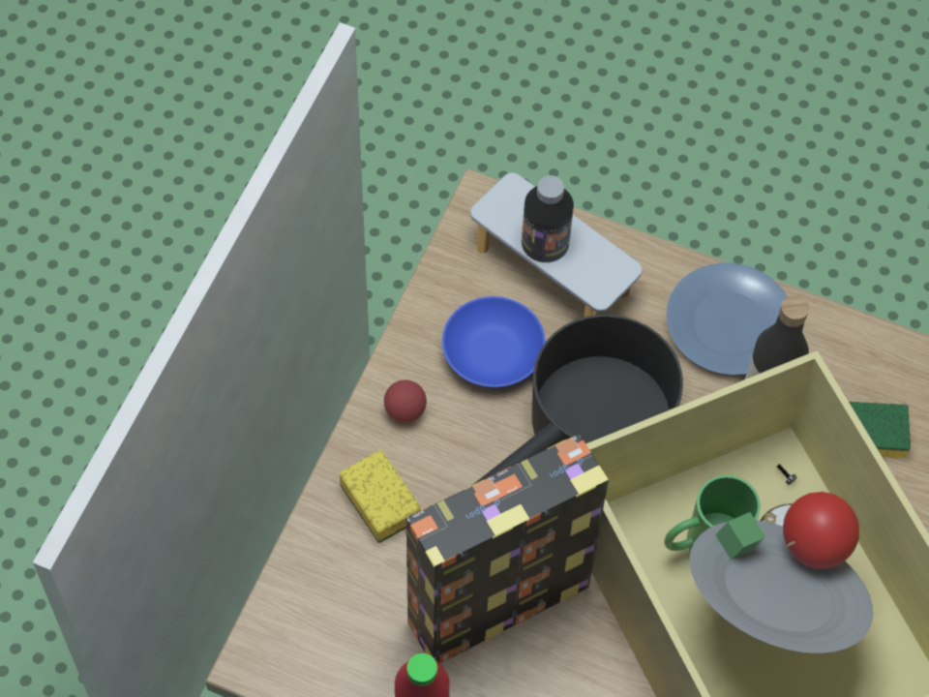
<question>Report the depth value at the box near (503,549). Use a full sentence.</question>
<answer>In camera coordinates, the box near (503,549) has a depth of 2.09 meters.</answer>
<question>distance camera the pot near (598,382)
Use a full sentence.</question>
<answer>The distance from the camera to the pot near (598,382) is 2.45 meters.</answer>
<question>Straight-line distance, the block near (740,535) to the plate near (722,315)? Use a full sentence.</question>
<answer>Between the block near (740,535) and the plate near (722,315), the distance is 0.39 meters.</answer>
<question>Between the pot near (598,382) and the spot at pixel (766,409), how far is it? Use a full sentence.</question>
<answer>The 3D distance between the spot at pixel (766,409) and the pot near (598,382) comes to 0.21 meters.</answer>
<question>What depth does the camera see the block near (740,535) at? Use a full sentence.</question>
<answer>The camera is separated from the block near (740,535) by 2.19 meters.</answer>
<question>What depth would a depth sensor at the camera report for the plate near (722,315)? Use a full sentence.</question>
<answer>Relative to the camera, the plate near (722,315) sits at a depth of 2.50 meters.</answer>
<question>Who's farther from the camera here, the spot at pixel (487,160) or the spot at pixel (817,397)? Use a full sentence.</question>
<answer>In this photo, of the spot at pixel (487,160) and the spot at pixel (817,397), the more distant one is the spot at pixel (487,160).</answer>
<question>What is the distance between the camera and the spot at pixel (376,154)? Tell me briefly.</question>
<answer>The depth of the spot at pixel (376,154) is 3.37 meters.</answer>
